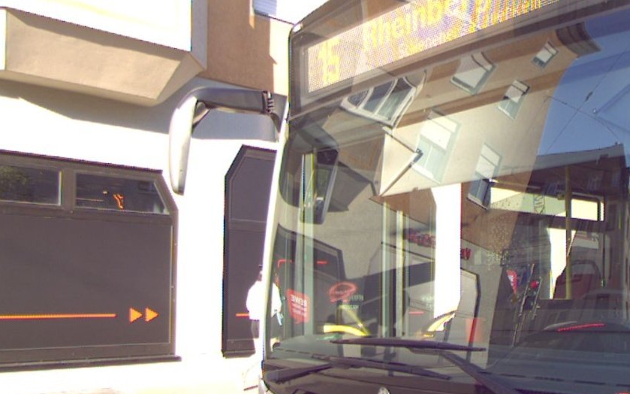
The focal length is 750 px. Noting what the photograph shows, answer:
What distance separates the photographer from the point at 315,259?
406 cm

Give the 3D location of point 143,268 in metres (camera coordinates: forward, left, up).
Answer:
(9.95, 2.25, -0.91)

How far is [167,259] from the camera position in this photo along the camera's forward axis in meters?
10.1

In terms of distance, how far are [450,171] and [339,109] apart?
2.41 feet

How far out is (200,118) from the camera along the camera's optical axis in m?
4.18

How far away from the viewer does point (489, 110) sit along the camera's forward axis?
3.13 metres

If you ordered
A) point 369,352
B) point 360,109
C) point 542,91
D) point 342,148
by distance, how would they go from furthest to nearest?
point 342,148 → point 360,109 → point 369,352 → point 542,91

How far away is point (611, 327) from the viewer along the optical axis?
7.75 feet

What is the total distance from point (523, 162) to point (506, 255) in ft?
2.75

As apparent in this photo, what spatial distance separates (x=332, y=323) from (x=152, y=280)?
6186 mm

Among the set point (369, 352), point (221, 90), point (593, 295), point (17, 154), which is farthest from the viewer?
point (17, 154)

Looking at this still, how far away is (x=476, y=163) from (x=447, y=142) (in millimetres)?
200

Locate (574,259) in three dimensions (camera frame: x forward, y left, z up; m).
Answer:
(4.48, -1.60, -0.36)

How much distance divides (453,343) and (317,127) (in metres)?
1.56

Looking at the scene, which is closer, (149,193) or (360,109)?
(360,109)

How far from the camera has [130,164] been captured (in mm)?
9981

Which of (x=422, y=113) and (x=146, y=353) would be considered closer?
(x=422, y=113)

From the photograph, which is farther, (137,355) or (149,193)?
(149,193)

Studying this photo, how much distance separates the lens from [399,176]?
350cm

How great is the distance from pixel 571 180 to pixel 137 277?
609 cm

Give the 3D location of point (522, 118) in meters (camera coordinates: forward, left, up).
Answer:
(2.98, -0.83, 0.30)

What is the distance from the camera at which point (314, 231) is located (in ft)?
13.9

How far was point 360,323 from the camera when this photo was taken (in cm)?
431
